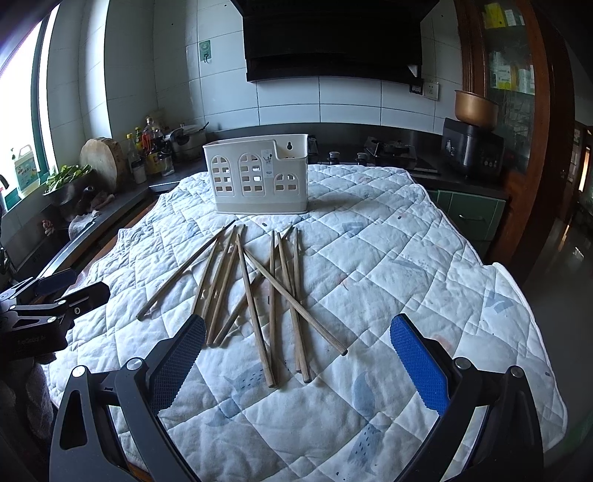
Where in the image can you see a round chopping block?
(102,156)

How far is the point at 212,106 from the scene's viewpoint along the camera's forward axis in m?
1.023

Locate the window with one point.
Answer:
(22, 122)

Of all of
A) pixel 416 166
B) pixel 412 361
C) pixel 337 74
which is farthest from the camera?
pixel 337 74

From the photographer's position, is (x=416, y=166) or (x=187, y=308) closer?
(x=187, y=308)

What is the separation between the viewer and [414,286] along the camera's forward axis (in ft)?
0.848

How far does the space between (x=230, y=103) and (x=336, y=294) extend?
1.212 meters

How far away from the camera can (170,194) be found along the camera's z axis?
554 mm

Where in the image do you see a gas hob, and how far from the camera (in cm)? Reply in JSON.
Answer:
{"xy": [389, 152], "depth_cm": 84.2}

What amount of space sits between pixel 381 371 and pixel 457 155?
0.954m

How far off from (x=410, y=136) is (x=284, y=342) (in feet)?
4.060

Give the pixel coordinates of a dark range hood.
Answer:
[334,37]

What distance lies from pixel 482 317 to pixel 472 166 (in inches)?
31.66

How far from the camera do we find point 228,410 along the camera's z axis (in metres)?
0.152

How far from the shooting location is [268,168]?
0.373 m

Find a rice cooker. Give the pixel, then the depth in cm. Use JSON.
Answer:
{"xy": [473, 148], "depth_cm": 62.8}

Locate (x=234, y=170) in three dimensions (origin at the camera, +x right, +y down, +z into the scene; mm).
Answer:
(-111, -148, 383)

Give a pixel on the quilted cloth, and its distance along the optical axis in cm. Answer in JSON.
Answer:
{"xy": [371, 260], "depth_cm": 30.6}

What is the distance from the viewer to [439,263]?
28.6 centimetres

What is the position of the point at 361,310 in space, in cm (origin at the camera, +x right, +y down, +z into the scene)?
(7.2, 6.3, 23.6)

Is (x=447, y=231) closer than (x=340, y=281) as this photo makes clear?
No

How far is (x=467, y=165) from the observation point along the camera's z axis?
2.235 feet

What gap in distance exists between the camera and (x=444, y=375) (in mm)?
56
